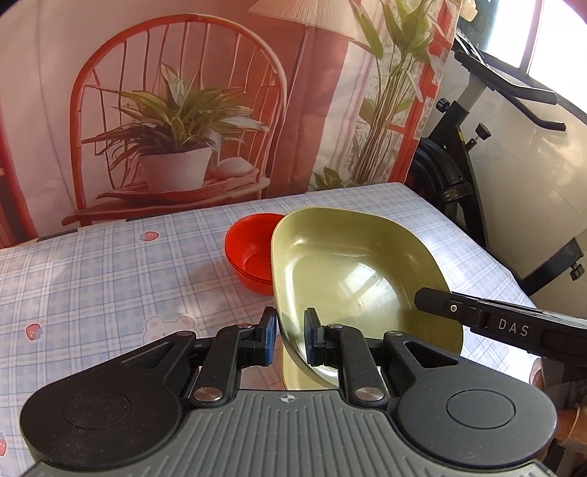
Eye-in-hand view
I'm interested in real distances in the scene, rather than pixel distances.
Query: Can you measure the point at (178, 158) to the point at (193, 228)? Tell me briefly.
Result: About 15.9 cm apart.
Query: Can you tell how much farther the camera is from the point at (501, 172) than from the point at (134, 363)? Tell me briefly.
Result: 76.8 cm behind.
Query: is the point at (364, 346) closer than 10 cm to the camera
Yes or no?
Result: yes
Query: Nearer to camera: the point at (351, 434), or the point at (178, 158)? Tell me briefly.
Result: Should be the point at (351, 434).
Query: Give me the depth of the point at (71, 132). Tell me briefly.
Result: Close to 31.8 cm.
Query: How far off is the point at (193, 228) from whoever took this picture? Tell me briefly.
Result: Approximately 41.1 cm.
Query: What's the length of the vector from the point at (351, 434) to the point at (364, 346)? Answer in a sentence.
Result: That's roughly 4.1 cm.
